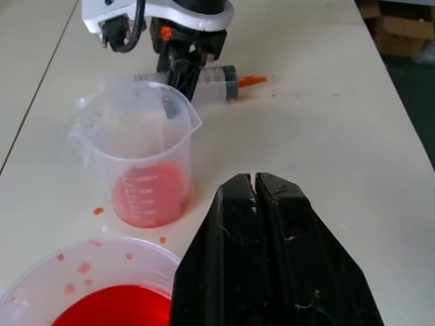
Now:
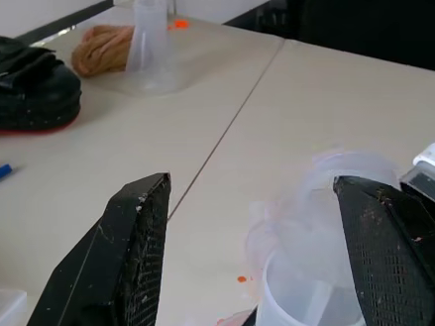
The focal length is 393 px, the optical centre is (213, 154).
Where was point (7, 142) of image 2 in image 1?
out of view
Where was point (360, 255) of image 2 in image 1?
on the gripper
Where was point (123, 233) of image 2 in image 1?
on the gripper
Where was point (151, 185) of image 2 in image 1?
on the gripper
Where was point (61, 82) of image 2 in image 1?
out of view
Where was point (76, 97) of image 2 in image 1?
out of view
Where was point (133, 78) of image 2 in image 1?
out of view
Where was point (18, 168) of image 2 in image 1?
out of view
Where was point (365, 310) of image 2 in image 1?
on the gripper
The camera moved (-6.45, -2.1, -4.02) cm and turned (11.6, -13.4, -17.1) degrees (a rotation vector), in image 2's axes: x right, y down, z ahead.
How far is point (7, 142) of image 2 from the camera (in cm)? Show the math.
Same point in image 1: out of view, so can't triangulate
Estimated depth ≈ 46.8 cm
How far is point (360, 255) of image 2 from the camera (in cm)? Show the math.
Same point in image 1: it moves with the camera, so can't triangulate
Estimated depth ≈ 8.9 cm
